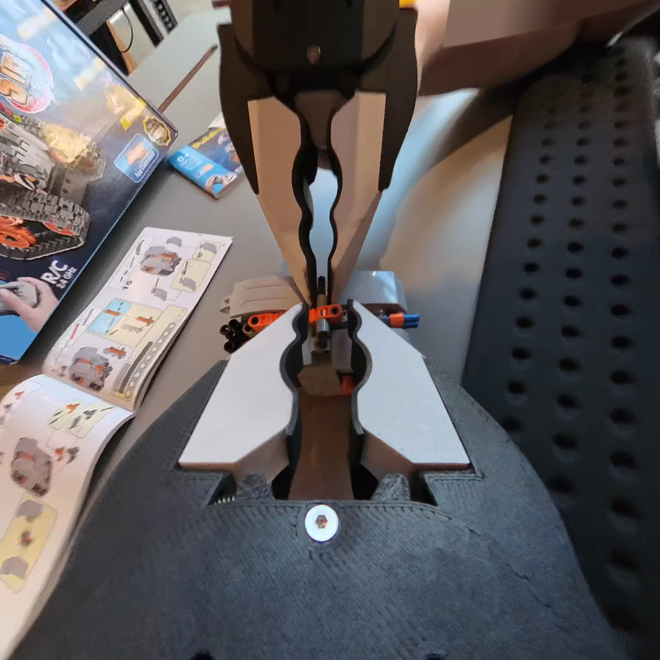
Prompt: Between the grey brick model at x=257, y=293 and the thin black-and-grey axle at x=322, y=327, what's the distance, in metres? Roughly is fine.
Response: Estimated: 0.05 m.

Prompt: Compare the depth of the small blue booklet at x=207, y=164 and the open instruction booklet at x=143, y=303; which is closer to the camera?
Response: The open instruction booklet is nearer.

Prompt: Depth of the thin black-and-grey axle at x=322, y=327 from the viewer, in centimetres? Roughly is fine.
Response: It's about 15 cm away.

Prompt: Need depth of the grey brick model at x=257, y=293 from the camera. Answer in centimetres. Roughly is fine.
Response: Roughly 17 cm from the viewpoint.

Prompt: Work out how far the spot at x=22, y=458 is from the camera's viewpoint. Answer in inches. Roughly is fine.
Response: Roughly 9 in.

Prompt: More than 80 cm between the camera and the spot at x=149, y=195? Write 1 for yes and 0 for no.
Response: 0

